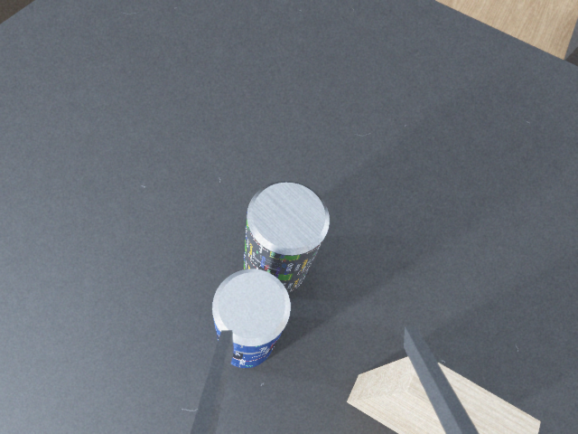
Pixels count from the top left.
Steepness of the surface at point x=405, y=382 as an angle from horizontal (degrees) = 89
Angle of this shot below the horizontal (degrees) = 63
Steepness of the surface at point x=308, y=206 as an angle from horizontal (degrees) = 0
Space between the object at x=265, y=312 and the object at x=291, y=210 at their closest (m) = 0.02
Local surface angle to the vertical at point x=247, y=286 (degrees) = 90
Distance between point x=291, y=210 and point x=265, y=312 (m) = 0.09
